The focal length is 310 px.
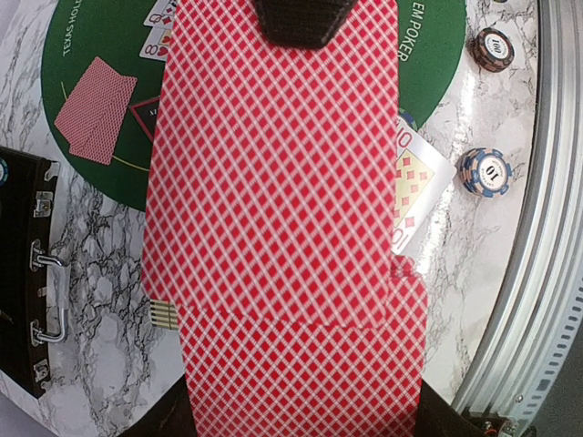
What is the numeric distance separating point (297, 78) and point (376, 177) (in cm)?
2.9

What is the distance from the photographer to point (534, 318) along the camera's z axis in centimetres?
23.3

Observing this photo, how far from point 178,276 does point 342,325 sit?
0.038m

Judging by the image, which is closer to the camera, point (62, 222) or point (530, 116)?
point (530, 116)

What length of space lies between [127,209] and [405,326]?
26.3 centimetres

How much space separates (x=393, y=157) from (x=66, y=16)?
432 mm

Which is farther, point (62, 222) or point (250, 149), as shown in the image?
point (62, 222)

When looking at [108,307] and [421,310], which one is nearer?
[421,310]

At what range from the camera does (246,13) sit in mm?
64

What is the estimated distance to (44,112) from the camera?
10.06 inches

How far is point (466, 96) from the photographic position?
0.225 m

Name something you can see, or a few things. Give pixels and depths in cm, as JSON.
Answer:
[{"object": "top card", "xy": [274, 182], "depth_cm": 6.6}, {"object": "deck", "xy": [305, 383], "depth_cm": 6.8}]

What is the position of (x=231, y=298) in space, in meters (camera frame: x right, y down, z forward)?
(-0.014, 0.016, 0.066)

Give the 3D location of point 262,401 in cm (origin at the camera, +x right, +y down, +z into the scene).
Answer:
(-0.9, 4.5, 6.9)

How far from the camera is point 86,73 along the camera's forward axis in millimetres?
246

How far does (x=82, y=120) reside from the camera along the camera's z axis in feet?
0.818

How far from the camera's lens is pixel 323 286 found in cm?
6.4

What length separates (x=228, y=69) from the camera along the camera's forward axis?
67mm
